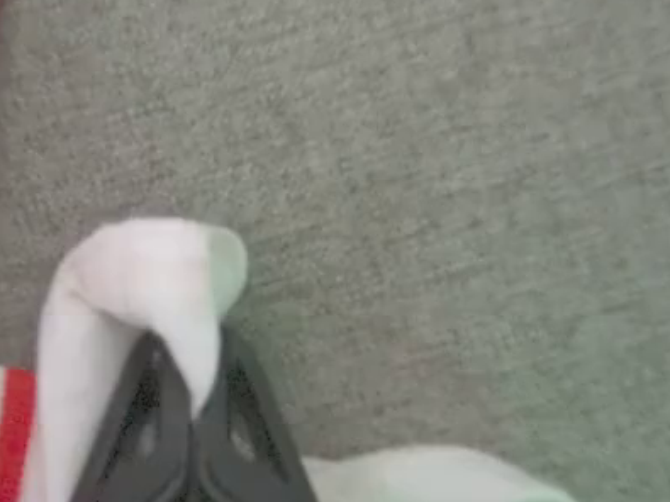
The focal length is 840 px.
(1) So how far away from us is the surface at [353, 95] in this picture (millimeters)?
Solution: 105 millimeters.
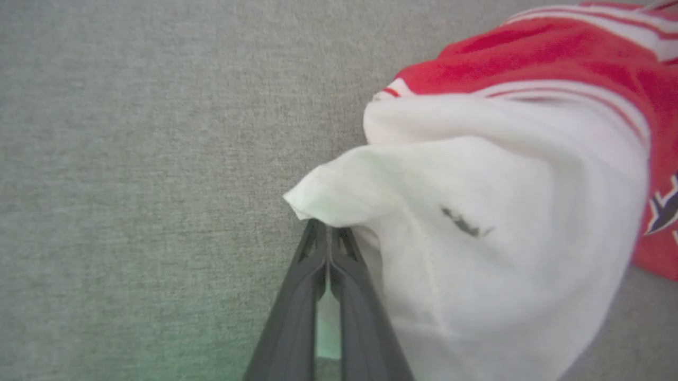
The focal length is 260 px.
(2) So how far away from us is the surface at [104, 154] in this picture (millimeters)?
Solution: 97 millimeters.
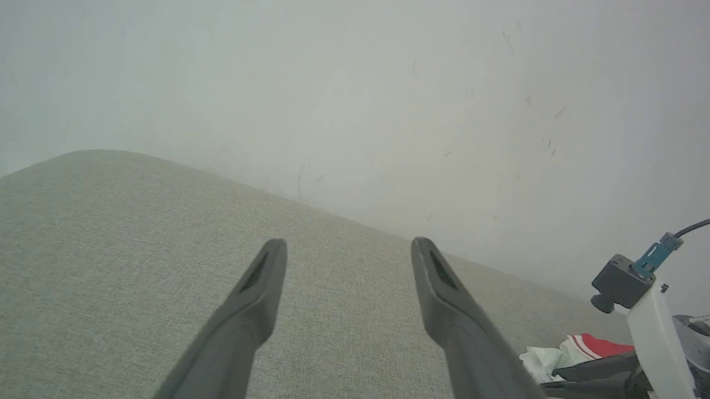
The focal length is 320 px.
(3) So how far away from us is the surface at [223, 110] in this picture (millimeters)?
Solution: 552 millimeters.
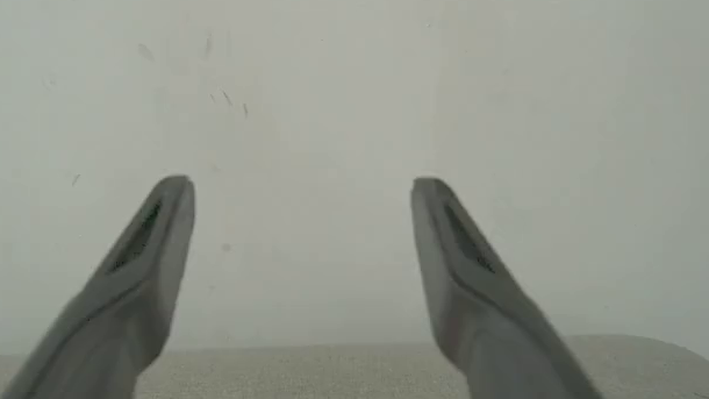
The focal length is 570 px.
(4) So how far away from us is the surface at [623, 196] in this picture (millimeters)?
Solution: 637 millimeters.
